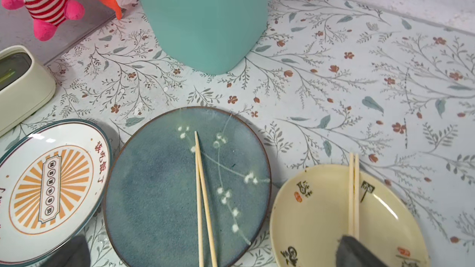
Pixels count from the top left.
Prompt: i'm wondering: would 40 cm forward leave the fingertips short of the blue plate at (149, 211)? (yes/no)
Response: No

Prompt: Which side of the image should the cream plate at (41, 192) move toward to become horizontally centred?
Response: Right

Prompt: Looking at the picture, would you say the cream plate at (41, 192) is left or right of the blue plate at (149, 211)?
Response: Left

